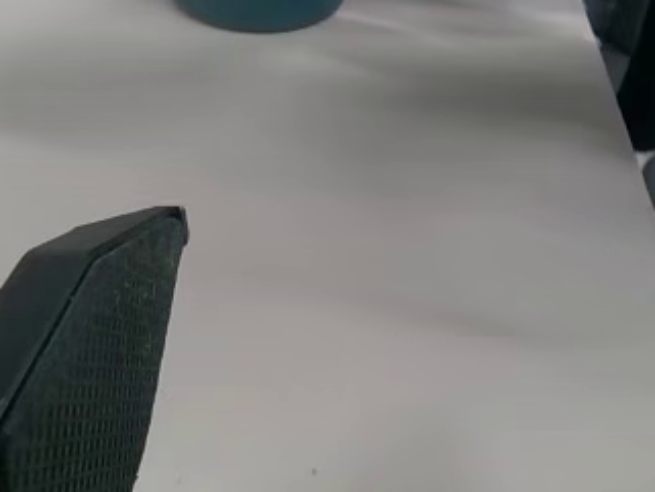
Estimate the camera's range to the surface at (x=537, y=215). 24.6 cm
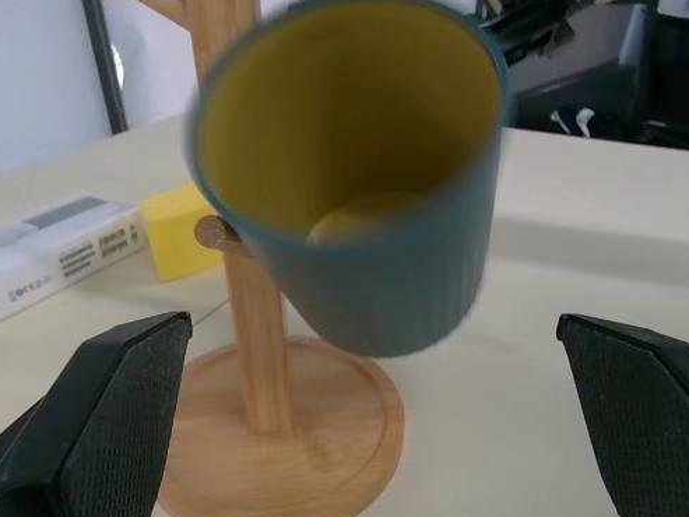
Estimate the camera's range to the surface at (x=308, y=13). 14.7 cm
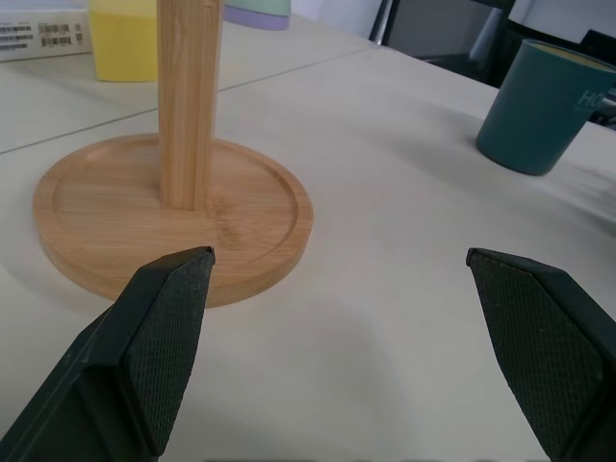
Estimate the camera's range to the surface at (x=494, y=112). 33.9 cm
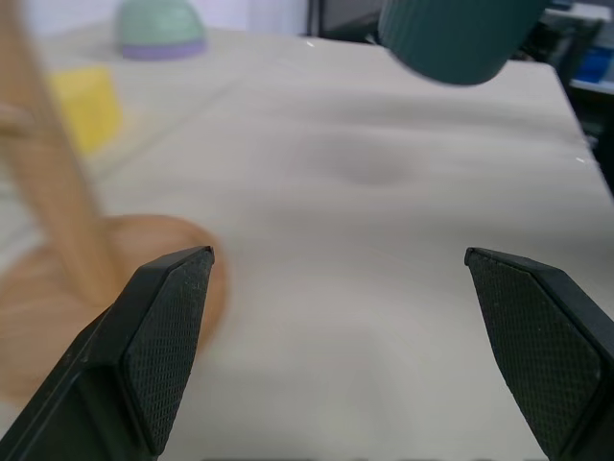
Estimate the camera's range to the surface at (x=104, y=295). 18.3 cm
